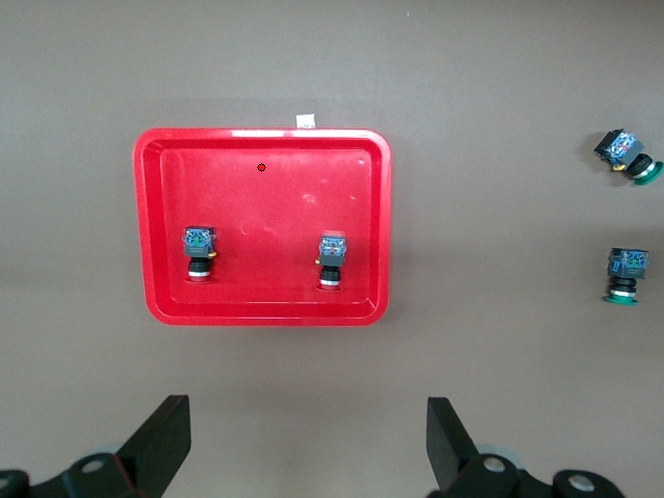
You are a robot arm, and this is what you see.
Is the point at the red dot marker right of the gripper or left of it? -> left
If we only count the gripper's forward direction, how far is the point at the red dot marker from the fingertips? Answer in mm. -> 389 mm
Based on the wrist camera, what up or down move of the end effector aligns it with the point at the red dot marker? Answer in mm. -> 144 mm up
